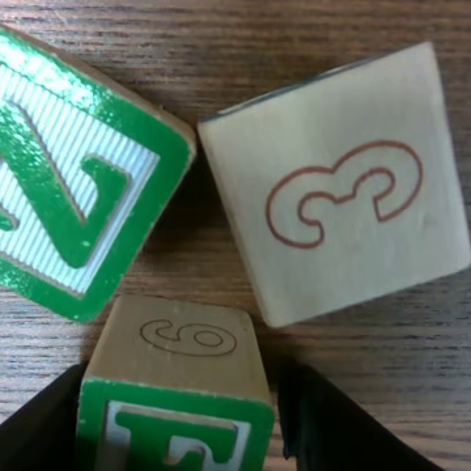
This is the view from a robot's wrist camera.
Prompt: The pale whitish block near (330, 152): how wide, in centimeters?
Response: 2.9 cm

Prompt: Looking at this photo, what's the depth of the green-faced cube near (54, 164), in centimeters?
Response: 5.3 cm

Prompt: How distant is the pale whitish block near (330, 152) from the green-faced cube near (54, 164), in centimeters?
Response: 3.4 cm

